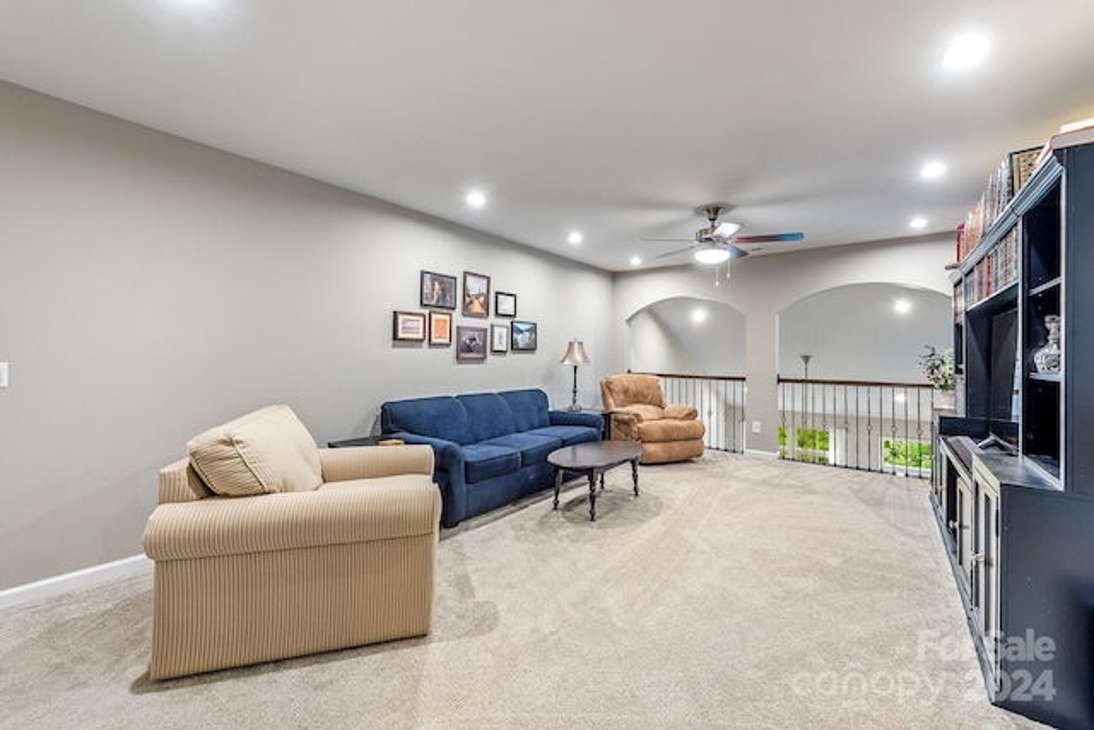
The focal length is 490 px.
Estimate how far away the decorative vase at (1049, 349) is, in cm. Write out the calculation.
Opposite edges: (1049, 314), (1045, 374)
True size ≈ 21.9 cm
Size in pixels = sqrt((1049 - 1045)^2 + (374 - 314)^2) = 60 px
Distance = focal length * true size / size in pixels = 490 * 21.9 / 60 = 178.8 cm
